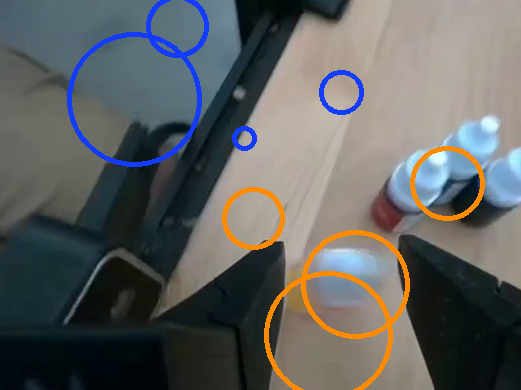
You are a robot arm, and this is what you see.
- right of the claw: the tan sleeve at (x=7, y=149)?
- Nope
